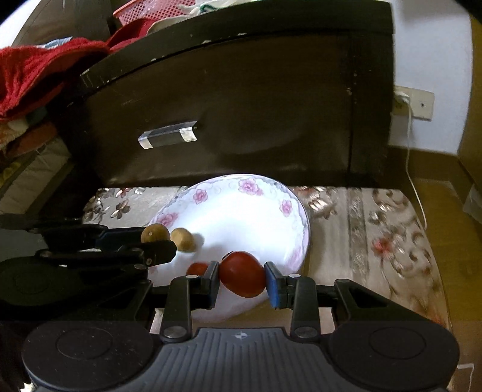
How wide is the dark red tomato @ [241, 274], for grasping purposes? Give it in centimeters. 3.3 cm
